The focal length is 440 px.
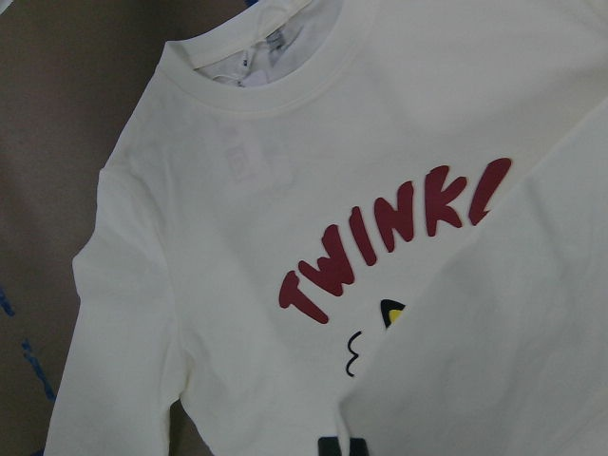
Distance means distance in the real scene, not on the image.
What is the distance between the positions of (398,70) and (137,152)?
0.787ft

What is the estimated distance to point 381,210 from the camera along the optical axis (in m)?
0.333

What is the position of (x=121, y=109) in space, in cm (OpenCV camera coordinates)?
(-16.8, -10.7, 40.2)

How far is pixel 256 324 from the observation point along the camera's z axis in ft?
1.237

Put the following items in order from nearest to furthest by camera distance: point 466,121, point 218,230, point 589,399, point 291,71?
point 589,399 < point 466,121 < point 291,71 < point 218,230

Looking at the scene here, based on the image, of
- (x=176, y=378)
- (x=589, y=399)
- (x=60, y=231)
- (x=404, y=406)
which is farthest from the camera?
(x=60, y=231)

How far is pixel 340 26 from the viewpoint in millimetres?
331

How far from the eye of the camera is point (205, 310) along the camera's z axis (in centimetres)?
39.2

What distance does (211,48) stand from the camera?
0.367 meters

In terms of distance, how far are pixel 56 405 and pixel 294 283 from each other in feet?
0.997

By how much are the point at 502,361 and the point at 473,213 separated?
12.2 cm

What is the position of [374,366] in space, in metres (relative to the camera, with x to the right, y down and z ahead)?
(0.029, 0.058, 0.182)

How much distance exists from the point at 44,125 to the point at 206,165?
0.612 ft

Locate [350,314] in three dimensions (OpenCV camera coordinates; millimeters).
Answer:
(36, 70, 348)

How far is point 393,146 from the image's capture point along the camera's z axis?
32.6 cm

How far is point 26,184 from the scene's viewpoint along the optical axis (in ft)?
1.466

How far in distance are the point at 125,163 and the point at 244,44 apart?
15.5 cm

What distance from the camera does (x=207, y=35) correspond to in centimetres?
36.7

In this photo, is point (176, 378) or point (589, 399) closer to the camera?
point (589, 399)

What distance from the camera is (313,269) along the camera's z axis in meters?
0.355

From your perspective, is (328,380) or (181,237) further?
(181,237)

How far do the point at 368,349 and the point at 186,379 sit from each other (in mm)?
174
